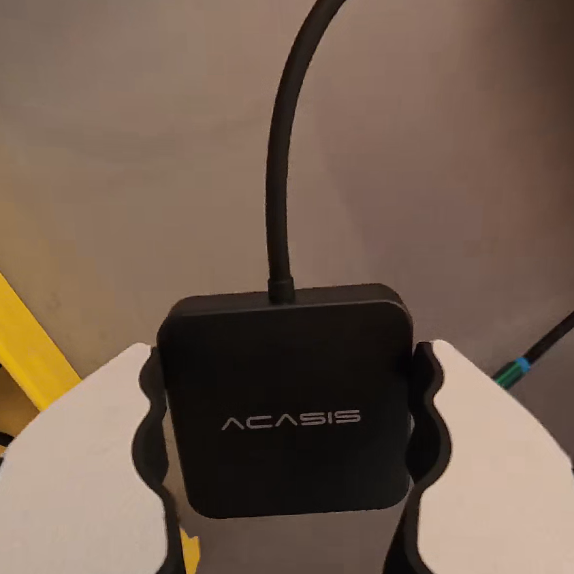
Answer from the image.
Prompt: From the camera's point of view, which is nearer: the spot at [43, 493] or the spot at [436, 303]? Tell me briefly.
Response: The spot at [43, 493], by the look of it.

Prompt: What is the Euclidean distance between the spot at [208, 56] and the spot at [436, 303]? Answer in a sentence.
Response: They're about 19.8 cm apart.

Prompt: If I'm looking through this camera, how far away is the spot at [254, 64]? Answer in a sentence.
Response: It's 33.6 cm away.

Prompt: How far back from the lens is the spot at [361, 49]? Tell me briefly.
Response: Around 34.3 cm.

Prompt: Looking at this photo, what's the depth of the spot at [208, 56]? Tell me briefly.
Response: 33.2 cm or so.

